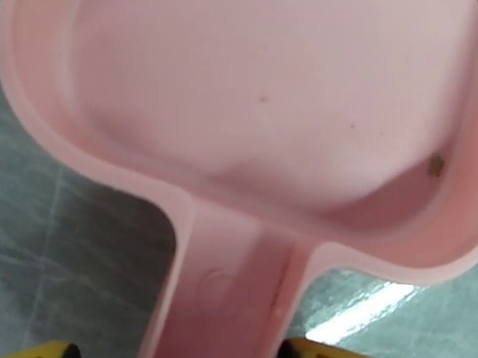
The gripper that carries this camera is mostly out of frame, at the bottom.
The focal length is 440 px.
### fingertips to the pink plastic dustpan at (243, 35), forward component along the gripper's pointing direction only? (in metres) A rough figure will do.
Approximately 0.06 m.

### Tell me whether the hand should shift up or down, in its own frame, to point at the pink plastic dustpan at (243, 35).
Up.

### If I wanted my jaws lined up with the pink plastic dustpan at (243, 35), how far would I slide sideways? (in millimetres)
14 mm right.

